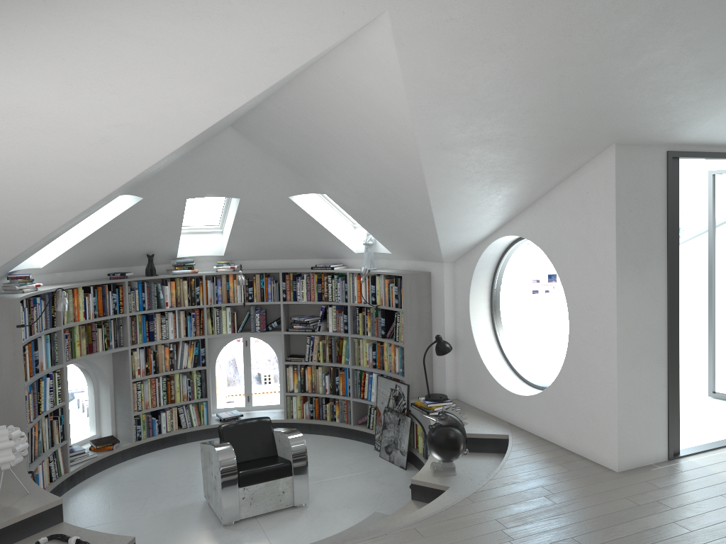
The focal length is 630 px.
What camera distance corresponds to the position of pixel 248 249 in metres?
7.89

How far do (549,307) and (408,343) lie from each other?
58.9ft

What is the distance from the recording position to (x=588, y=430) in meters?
4.97

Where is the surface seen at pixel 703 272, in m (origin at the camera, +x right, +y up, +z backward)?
(4.07, -0.23, -7.51)

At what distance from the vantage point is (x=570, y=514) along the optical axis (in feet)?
13.3

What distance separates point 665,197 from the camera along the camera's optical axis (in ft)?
15.8

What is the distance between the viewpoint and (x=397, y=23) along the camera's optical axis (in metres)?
2.90

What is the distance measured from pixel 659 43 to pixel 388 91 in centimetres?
151

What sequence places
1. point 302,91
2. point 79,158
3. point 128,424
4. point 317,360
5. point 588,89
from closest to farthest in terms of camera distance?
point 79,158
point 588,89
point 302,91
point 128,424
point 317,360

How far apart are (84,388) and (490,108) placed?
26528 millimetres

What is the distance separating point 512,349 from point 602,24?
21.1 m

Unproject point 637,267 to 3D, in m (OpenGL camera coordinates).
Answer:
(2.06, -0.11, -4.72)

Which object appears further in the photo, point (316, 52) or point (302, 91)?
point (302, 91)

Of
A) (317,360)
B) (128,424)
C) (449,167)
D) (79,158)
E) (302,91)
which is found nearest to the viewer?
(79,158)

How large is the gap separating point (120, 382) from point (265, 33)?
221 inches

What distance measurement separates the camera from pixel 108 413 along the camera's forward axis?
732 cm

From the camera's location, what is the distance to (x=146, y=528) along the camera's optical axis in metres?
5.48

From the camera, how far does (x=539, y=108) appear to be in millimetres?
3896

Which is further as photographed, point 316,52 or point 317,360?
point 317,360

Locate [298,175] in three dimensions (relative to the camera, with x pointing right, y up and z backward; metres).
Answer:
(-0.65, 0.78, -6.31)

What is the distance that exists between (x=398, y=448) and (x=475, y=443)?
4.37 ft

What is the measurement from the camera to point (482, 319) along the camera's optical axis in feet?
21.4

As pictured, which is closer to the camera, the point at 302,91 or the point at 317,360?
the point at 302,91
